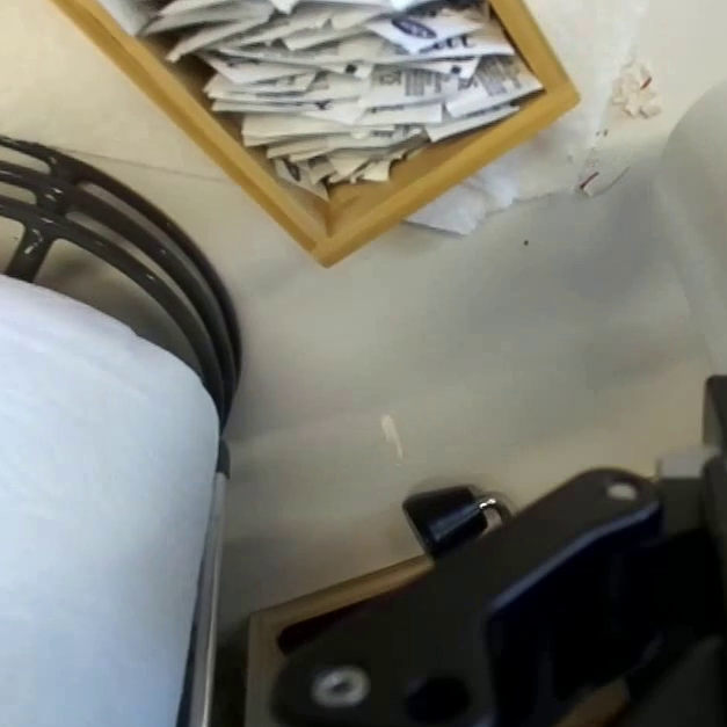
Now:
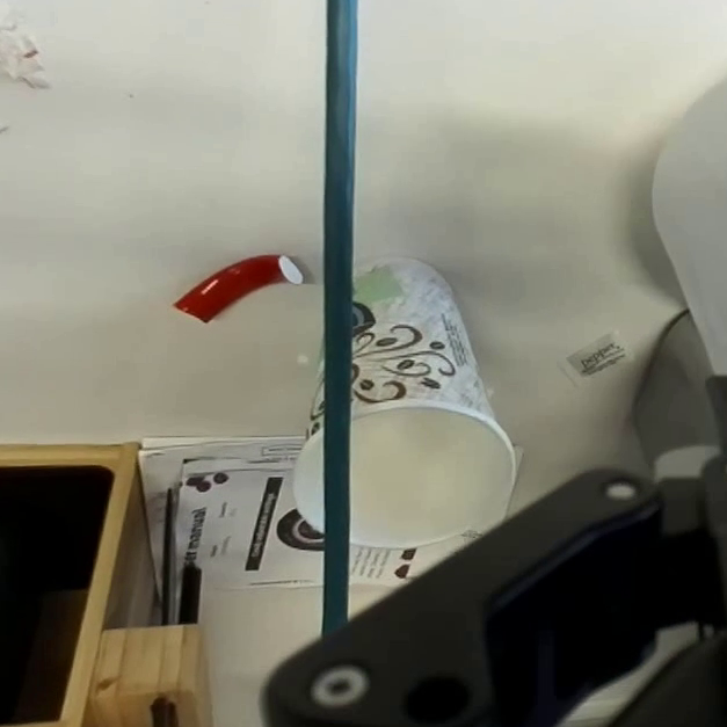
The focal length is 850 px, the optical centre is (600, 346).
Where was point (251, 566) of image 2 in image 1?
out of view
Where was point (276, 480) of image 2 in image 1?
out of view
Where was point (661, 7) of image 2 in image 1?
out of view
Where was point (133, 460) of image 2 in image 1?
out of view
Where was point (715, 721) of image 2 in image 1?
on the gripper
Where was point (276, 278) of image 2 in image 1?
out of view
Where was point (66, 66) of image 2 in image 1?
[677, 82]
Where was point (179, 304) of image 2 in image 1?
out of view
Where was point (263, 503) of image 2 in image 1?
out of view
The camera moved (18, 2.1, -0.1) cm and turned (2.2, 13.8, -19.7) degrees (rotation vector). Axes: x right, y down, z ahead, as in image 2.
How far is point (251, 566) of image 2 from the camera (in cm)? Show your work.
Match in image 1: out of view, so can't triangulate
Estimated depth ≈ 51.6 cm
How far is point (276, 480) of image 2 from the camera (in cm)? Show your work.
Match in image 1: out of view, so can't triangulate
Estimated depth ≈ 47.5 cm
